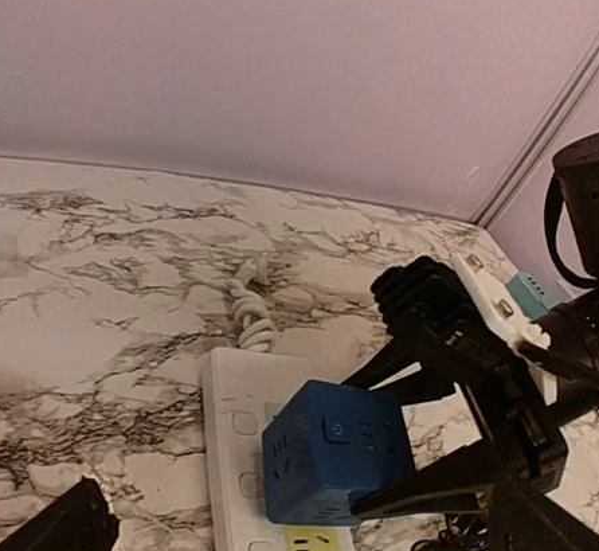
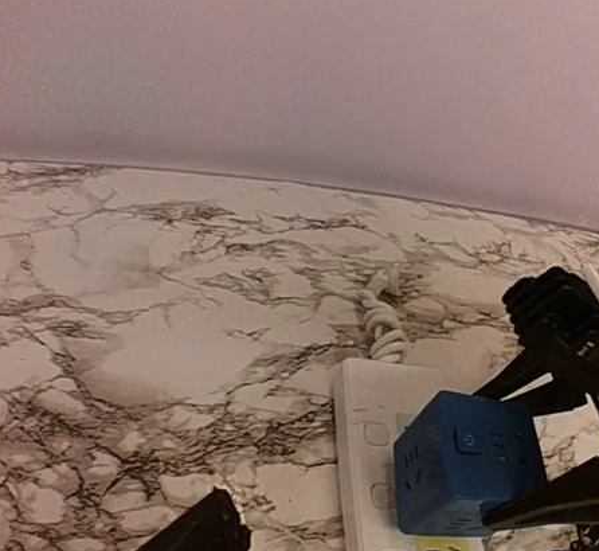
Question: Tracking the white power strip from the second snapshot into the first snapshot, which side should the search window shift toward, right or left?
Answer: left

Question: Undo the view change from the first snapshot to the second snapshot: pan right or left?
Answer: right

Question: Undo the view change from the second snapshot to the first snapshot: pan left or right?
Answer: left

